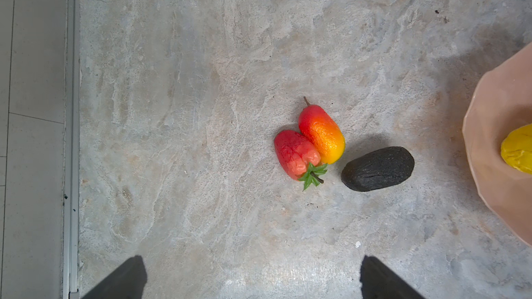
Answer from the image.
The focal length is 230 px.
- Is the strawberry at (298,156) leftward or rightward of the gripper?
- Right
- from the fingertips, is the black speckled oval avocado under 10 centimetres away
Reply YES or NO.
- NO
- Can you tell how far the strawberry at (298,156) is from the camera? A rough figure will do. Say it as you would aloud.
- Thirty-three centimetres
